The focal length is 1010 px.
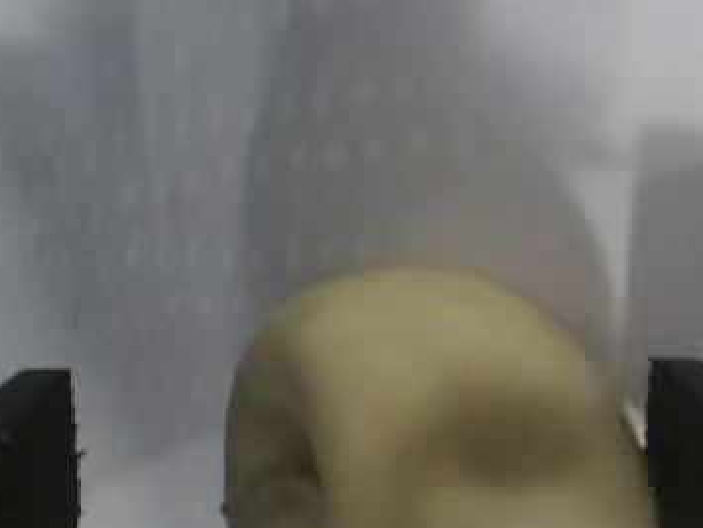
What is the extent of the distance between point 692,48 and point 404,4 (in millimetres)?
35

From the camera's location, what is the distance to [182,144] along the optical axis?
142 millimetres

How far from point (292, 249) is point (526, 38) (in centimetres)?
4.3

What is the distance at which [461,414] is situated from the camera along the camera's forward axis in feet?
0.358

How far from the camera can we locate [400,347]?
0.115 metres

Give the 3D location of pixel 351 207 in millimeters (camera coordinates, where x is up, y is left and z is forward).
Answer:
(8, 0, 135)

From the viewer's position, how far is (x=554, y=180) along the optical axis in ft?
0.410

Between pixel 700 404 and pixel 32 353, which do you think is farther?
pixel 32 353

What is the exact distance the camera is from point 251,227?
5.57 inches

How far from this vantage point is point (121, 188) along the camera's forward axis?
148 mm

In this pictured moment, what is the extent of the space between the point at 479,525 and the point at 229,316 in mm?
55

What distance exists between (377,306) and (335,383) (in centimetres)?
1.1

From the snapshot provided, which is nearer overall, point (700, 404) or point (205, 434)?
point (700, 404)

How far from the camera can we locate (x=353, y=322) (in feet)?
0.392

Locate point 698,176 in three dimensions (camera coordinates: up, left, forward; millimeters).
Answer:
(10, -41, 119)

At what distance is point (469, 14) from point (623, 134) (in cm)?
2.4

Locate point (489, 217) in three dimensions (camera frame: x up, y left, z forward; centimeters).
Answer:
(0.6, -1.8, 12.9)

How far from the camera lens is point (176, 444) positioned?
0.513 feet

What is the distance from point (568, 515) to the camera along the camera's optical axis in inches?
4.15

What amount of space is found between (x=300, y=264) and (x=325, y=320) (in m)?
0.021
